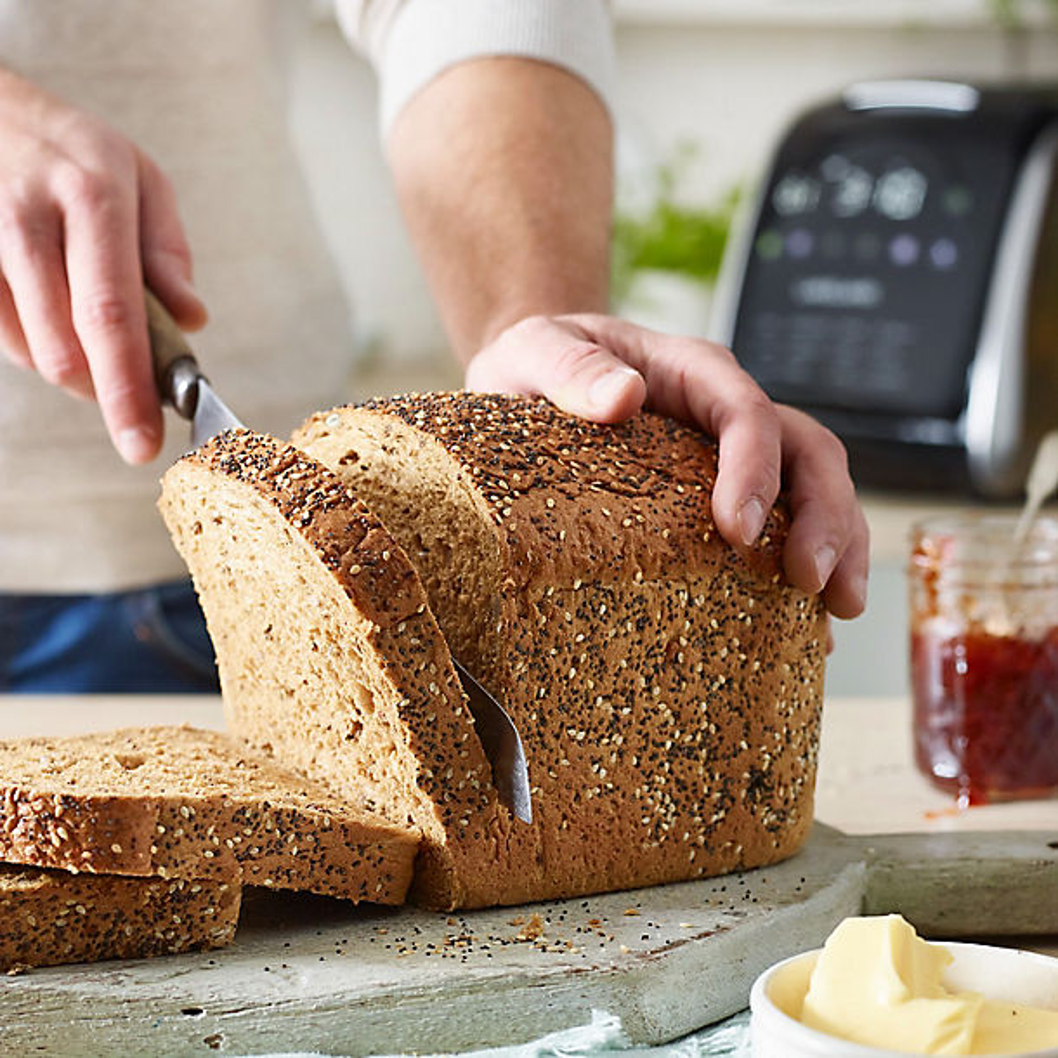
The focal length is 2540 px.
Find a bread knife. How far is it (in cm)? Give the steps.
Pixel: (217, 420)
Edges: (144, 290), (529, 821)
Span in pixels = sqrt((529 - 144)^2 + (821 - 290)^2) = 656 px
True span ≈ 18.7 cm
Distance from the camera = focal length * true span / span in pixels = 2540 * 18.7 / 656 = 72.4 cm
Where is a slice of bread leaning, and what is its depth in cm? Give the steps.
Pixel: (337, 653)
Edges: (205, 444), (493, 902)
Span in pixels = sqrt((493 - 205)^2 + (902 - 444)^2) = 541 px
True span ≈ 13.9 cm
Distance from the camera = focal length * true span / span in pixels = 2540 * 13.9 / 541 = 65.3 cm
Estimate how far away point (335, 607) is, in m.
0.638
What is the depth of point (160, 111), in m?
0.908
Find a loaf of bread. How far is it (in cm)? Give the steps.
Pixel: (531, 618)
Edges: (167, 483), (812, 774)
Span in pixels = sqrt((812 - 167)^2 + (774 - 483)^2) = 708 px
True span ≈ 18.6 cm
Distance from the camera = focal length * true span / span in pixels = 2540 * 18.6 / 708 = 66.7 cm
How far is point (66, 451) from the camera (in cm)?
90.8
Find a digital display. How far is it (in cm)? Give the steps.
Pixel: (871, 267)
Edges: (816, 410), (927, 122)
Span in pixels = sqrt((927 - 816)^2 + (410 - 122)^2) = 309 px
True span ≈ 14.7 cm
Distance from the camera = focal length * true span / span in pixels = 2540 * 14.7 / 309 = 120.8 cm
